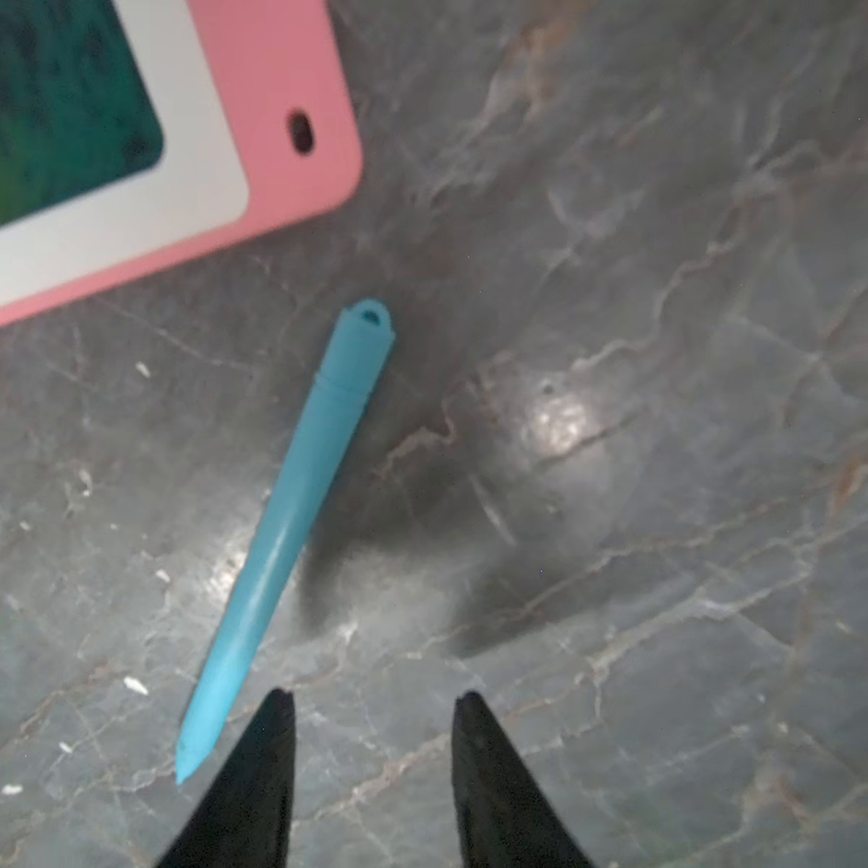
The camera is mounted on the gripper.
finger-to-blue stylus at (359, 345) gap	7 centimetres
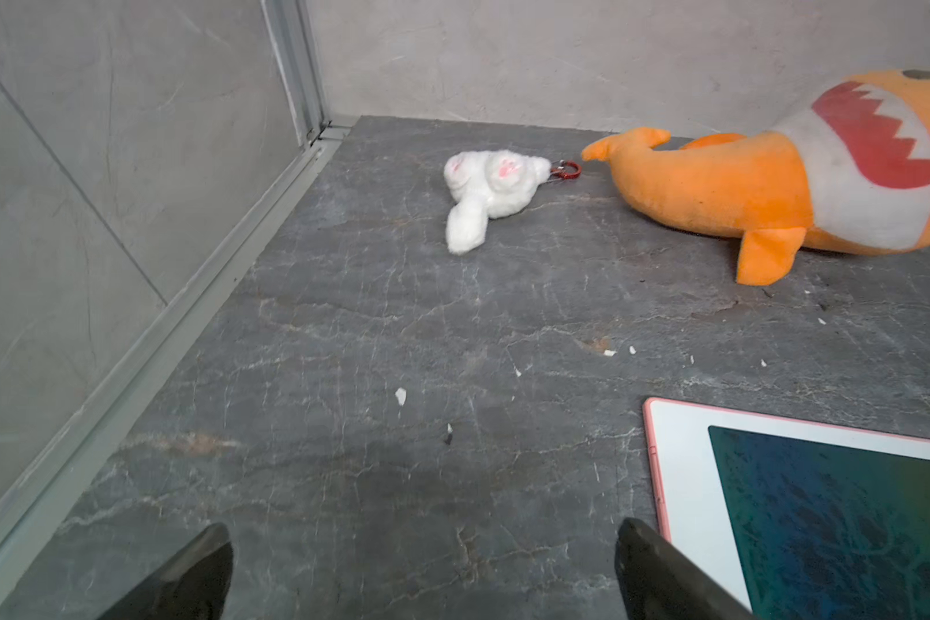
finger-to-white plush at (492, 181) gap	26 centimetres
